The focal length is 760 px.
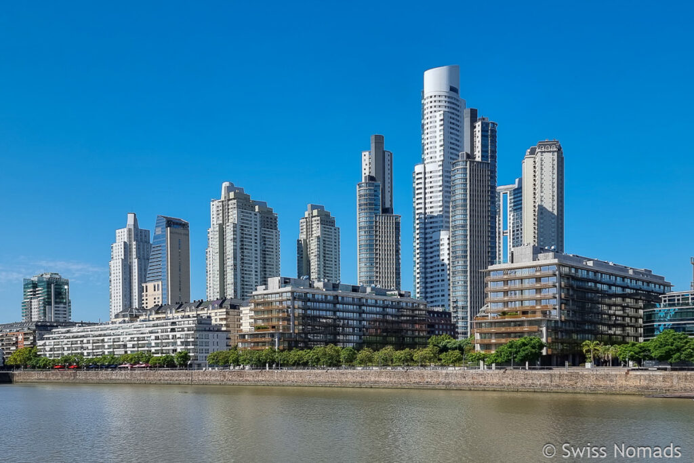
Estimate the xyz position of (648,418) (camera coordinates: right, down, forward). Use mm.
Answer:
(29793, 18499, 74938)

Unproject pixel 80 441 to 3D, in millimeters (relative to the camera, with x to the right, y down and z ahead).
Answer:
(-25803, 20327, 73312)

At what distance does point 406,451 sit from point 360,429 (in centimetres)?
1323

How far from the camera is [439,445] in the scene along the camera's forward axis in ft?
213

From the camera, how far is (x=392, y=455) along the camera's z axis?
61.0m

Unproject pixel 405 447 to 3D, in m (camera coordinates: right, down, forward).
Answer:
(5.02, 18.47, 64.94)

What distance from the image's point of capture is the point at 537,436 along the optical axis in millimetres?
66188

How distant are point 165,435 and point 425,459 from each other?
28.9 m

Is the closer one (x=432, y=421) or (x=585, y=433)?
(x=585, y=433)

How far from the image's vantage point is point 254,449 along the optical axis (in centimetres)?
6469

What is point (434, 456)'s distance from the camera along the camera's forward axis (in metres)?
60.0

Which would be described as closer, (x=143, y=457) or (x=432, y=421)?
(x=143, y=457)

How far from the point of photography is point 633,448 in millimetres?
59781

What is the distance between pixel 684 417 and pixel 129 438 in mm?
54535

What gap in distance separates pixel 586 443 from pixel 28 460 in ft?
152

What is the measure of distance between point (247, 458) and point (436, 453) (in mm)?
15167

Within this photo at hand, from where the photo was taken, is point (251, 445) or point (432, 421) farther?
point (432, 421)

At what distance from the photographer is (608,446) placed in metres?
61.0

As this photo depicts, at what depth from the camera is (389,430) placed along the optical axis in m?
74.2

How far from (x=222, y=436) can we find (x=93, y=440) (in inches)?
496

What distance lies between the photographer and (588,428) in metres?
70.2
